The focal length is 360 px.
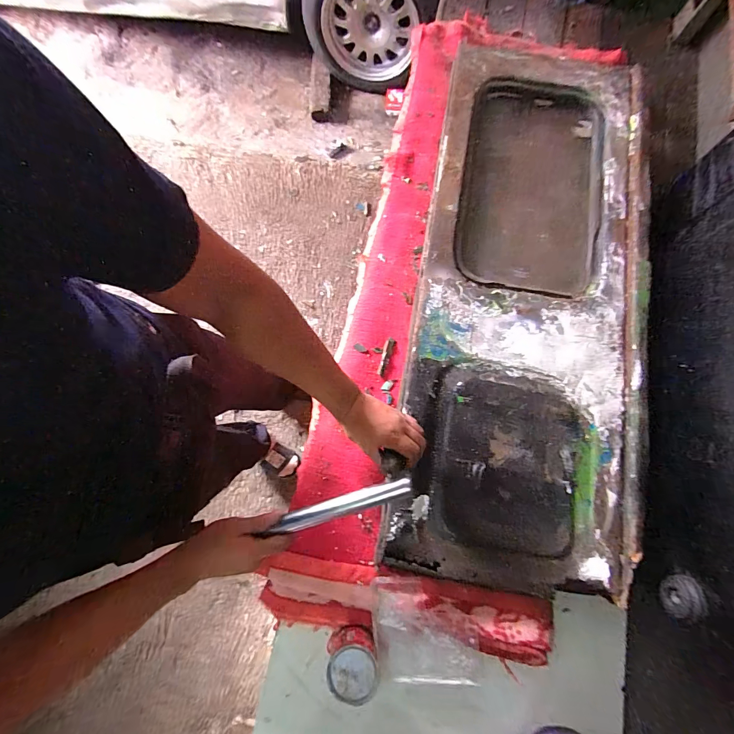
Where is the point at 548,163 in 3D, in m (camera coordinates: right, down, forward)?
(0.352, -0.394, 0.705)

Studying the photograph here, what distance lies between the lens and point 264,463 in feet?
3.97

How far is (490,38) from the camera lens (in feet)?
2.66

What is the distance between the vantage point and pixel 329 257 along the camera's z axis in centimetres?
143.2

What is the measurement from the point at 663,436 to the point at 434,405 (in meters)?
0.35

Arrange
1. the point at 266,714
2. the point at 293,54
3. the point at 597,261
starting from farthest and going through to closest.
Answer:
1. the point at 293,54
2. the point at 597,261
3. the point at 266,714

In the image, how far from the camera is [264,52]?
1.65m

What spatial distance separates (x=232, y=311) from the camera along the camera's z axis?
371 millimetres

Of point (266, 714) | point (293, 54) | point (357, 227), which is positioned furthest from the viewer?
point (293, 54)

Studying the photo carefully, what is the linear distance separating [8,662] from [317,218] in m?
1.43

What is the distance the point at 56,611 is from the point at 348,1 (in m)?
1.95

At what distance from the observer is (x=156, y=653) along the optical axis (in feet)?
3.68

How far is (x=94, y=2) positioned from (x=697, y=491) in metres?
2.54

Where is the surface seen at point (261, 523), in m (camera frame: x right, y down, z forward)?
(-0.137, 0.204, 0.473)

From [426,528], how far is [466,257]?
18.01 inches

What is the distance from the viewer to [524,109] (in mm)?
730

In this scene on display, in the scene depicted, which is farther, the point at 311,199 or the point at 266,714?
the point at 311,199

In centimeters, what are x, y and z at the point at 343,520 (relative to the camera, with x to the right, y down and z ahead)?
(-4.0, 25.5, 60.5)

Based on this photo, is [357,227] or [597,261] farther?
[357,227]

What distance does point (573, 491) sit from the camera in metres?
0.56

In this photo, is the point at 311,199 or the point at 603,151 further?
the point at 311,199

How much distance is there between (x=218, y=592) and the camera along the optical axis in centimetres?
116.9

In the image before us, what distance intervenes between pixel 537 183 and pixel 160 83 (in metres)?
1.92
